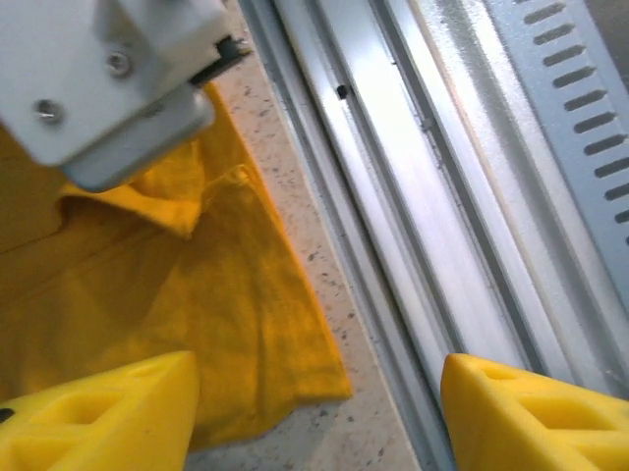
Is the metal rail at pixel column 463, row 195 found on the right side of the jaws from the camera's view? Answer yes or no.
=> yes
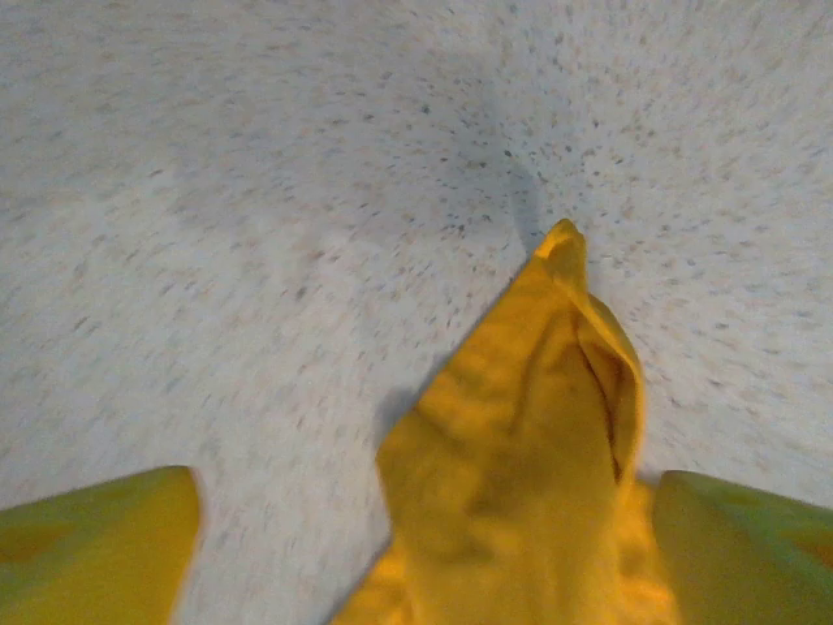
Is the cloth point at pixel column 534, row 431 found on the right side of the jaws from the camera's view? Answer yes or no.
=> yes
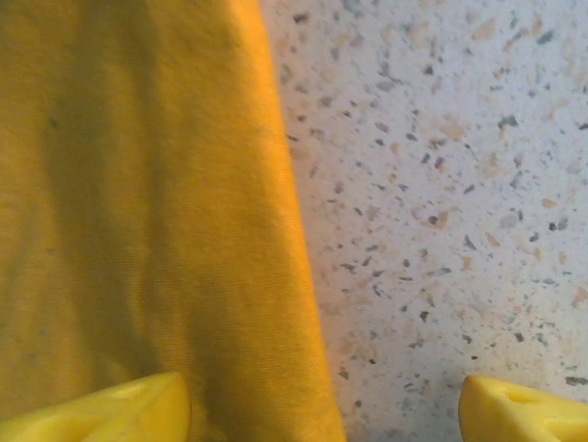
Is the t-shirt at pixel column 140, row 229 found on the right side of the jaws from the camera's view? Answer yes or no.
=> no
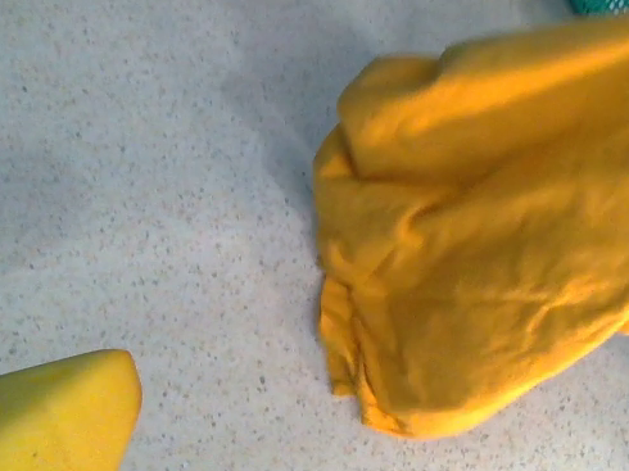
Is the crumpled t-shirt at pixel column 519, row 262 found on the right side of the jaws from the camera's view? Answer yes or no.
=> yes
